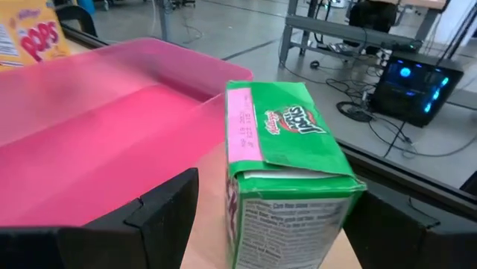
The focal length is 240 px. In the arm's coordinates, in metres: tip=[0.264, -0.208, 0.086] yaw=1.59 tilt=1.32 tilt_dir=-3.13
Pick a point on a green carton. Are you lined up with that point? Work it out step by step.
Green carton: at (295, 189)
Going straight down, the gripper lands at: (262, 177)
Offset right in the image ≈ 0.006 m
Offset up in the image ≈ -0.027 m
Image right, in the arm's axes = (cos(yaw), sin(yaw)) = (cos(1.59), sin(1.59)) = (-0.019, 1.000)
Image up, in the arm's axes = (-sin(yaw), cos(yaw)) = (-1.000, -0.019)
Move = offset right × image right + offset up × image up = 0.006 × (-0.019, 1.000) + (-0.027) × (-1.000, -0.019) = (0.027, 0.007) m
Target = tip + move = (0.264, -0.208) + (0.027, 0.007) = (0.291, -0.201) m
Distance to move = √(0.027² + 0.007²) = 0.028 m
Lined up (within 0.02 m)? 0.028 ≥ 0.02, so no
